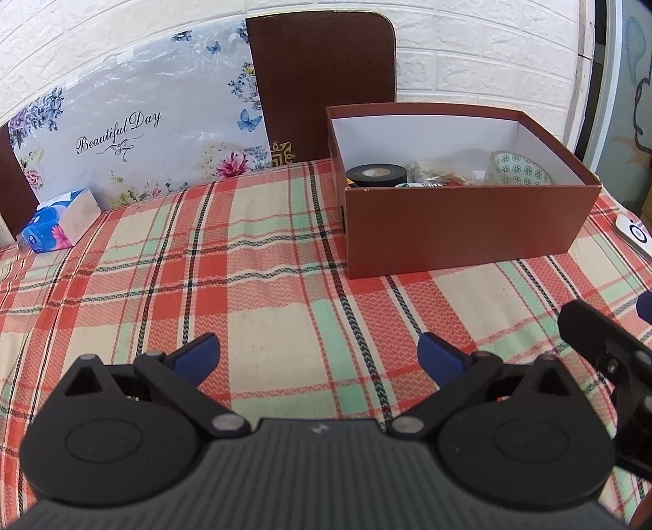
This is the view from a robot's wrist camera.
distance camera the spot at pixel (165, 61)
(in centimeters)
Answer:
approximately 32.5 cm
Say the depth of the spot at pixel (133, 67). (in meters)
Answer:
approximately 0.317 m
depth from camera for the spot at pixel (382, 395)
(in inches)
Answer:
approximately 8.2 in
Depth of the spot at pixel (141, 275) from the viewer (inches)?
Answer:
approximately 12.5 in
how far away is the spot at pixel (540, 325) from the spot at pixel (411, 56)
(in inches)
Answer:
approximately 17.0 in
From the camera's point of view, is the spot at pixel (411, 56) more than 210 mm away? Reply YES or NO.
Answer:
YES
